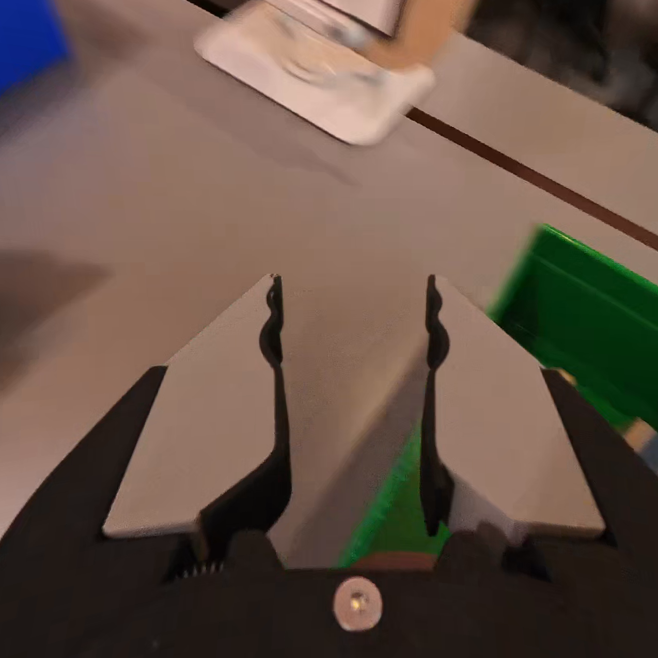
How far back from the lens is pixel 618,132? Answer in inches. Return JSON.
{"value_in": 18.2}
Checking: how far is pixel 460,197 from my camera right now? Answer in inches. Return JSON.
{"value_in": 16.1}
distance from pixel 548,525 to pixel 475,80? Answer in inches. Return JSON.
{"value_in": 21.7}
